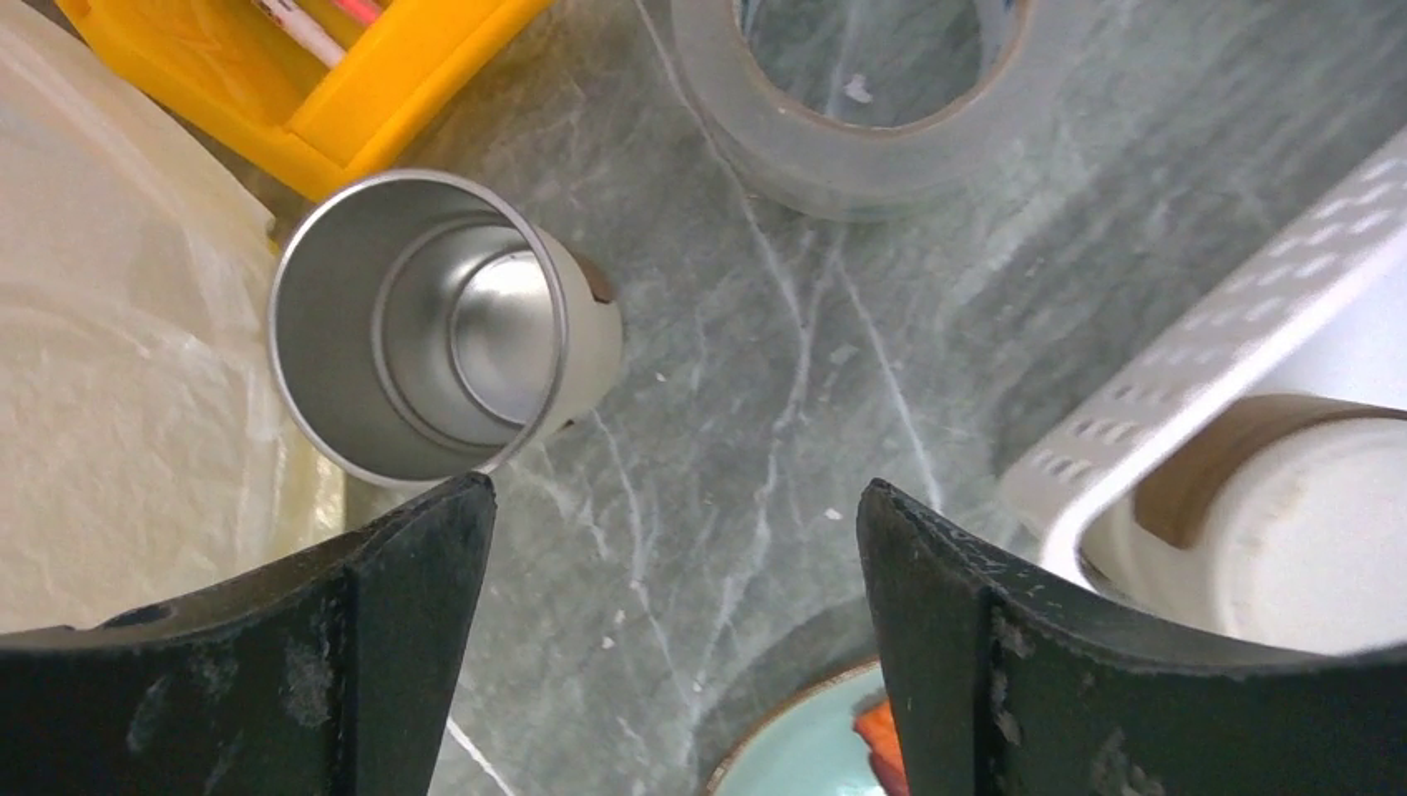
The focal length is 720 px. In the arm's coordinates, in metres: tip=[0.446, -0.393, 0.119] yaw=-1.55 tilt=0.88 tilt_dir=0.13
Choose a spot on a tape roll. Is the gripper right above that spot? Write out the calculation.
Tape roll: at (851, 173)
Spot straight below the gripper: (721, 450)
Offset right in the image ≈ 0.040 m
Offset up in the image ≈ 0.079 m
Image right, in the arm's axes = (cos(yaw), sin(yaw)) = (cos(-1.55), sin(-1.55)) = (0.021, -1.000)
Image up, in the arm's axes = (-sin(yaw), cos(yaw)) = (1.000, 0.021)
Move = offset right · image right + offset up · image up = 0.040 · (0.021, -1.000) + 0.079 · (1.000, 0.021) = (0.080, -0.038) m
Goal = tip + move = (0.446, -0.393) + (0.080, -0.038) = (0.526, -0.431) m
Length of the move = √(0.080² + (-0.038)²) = 0.089 m
Lined up (within 0.02 m)? 0.089 ≥ 0.02, so no
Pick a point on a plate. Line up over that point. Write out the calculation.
Plate: at (798, 755)
Spot straight below the gripper: (721, 450)
Offset right in the image ≈ 0.028 m
Offset up in the image ≈ -0.101 m
Image right, in the arm's axes = (cos(yaw), sin(yaw)) = (cos(-1.55), sin(-1.55)) = (0.021, -1.000)
Image up, in the arm's axes = (-sin(yaw), cos(yaw)) = (1.000, 0.021)
Move = offset right · image right + offset up · image up = 0.028 · (0.021, -1.000) + (-0.101) · (1.000, 0.021) = (-0.100, -0.030) m
Goal = tip + move = (0.446, -0.393) + (-0.100, -0.030) = (0.346, -0.423) m
Length of the move = √((-0.100)² + (-0.030)²) = 0.104 m
Lined up to begin with (within 0.02 m)? 0.104 ≥ 0.02, so no
